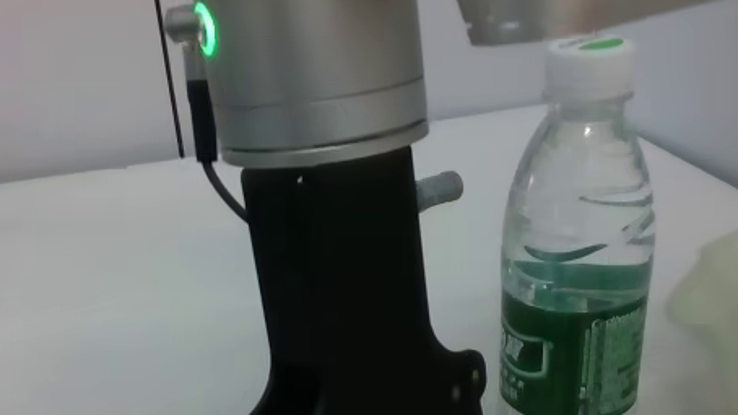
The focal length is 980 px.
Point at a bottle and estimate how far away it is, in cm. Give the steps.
Pixel: (579, 241)
Opposite edges: (502, 252), (652, 254)
Span in the image = √((652 − 502)² + (254 − 252)²) = 150 px
Real span ≈ 5.7 cm
Depth = focal length × real span / span in the image = 980 × 5.7 / 150 = 37.2 cm
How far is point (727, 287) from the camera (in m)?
0.481
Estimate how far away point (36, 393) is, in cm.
51.4
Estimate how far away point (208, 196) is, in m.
0.750
